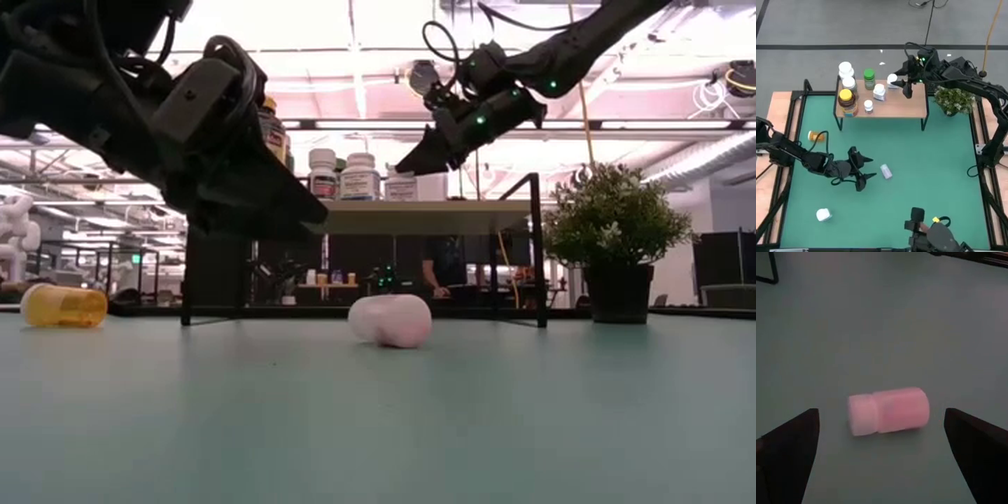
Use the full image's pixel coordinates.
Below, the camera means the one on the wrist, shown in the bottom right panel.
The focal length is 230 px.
claw tip to the white bottle at (887, 411) distance - 67 mm
